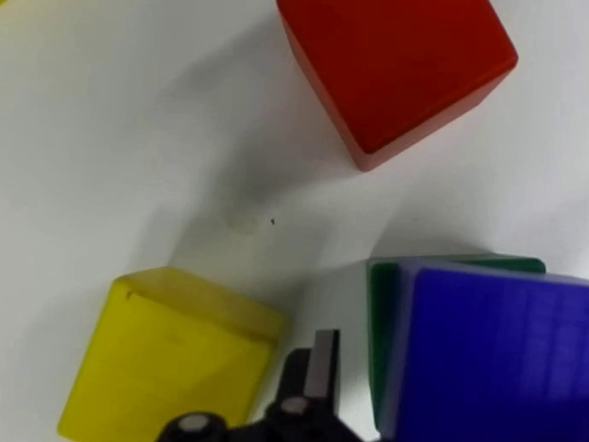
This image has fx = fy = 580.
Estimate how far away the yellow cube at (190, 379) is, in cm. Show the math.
True size ≈ 4.9 cm
Opposite edges: (90, 341), (254, 404)
Size in pixels = √((254 - 90)² + (404 - 341)²) = 176 px
Depth = focal length · true size / size in pixels = 580 · 4.9 / 176 = 16.1 cm
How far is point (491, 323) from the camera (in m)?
0.119
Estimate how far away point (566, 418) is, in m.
0.125
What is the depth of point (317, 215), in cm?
21.0
